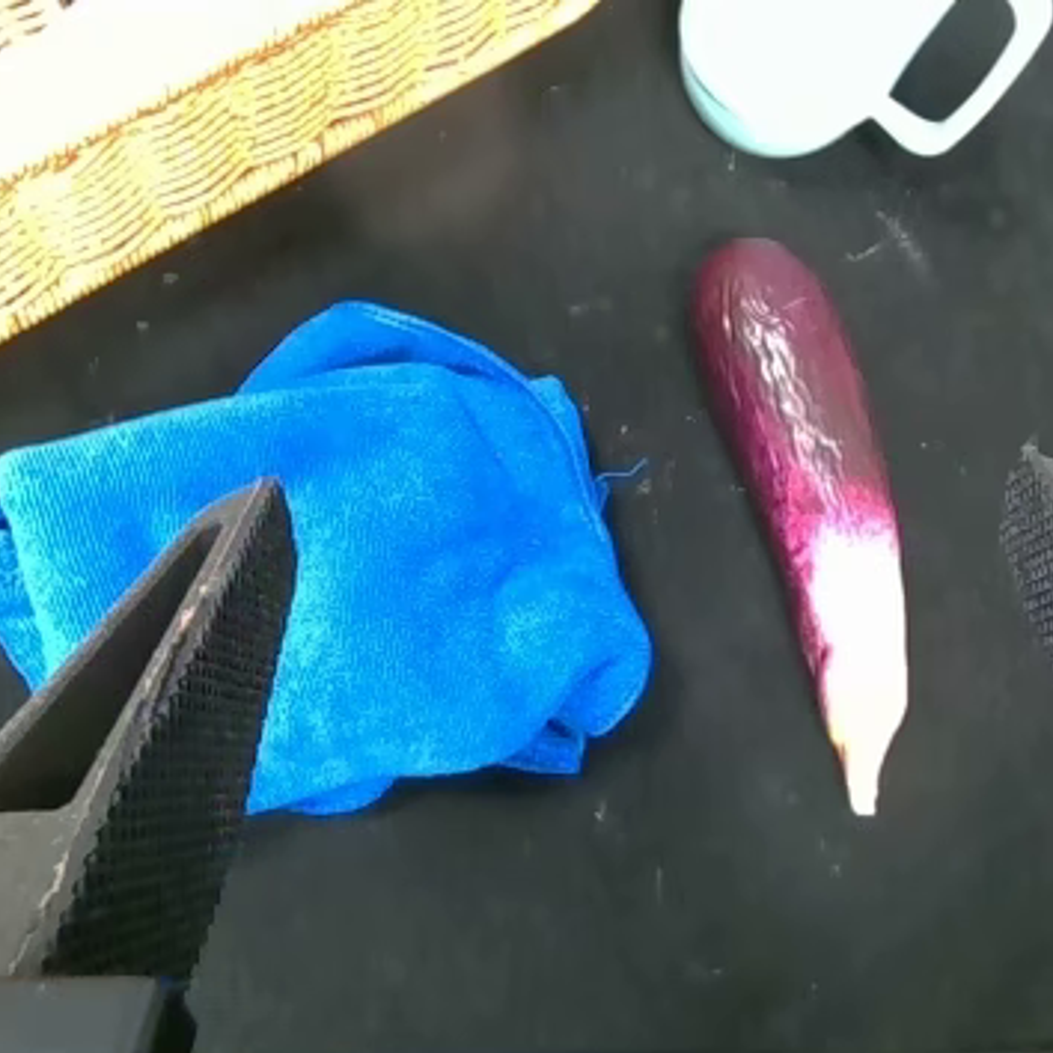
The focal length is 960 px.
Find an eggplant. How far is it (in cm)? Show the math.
Position in the image: (771, 337)
Endpoints: (733, 242), (901, 719)
Size in pixels = sqrt((901 - 733)^2 + (719 - 242)^2) = 506 px
Real size ≈ 15.0 cm
Depth = focal length * real size / size in pixels = 960 * 15.0 / 506 = 28.5 cm
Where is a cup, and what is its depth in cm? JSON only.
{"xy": [789, 60], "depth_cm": 30.1}
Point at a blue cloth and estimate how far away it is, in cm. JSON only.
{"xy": [465, 641], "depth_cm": 23.7}
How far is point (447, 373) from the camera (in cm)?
26.8
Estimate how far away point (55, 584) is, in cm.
21.0
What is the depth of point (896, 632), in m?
0.275
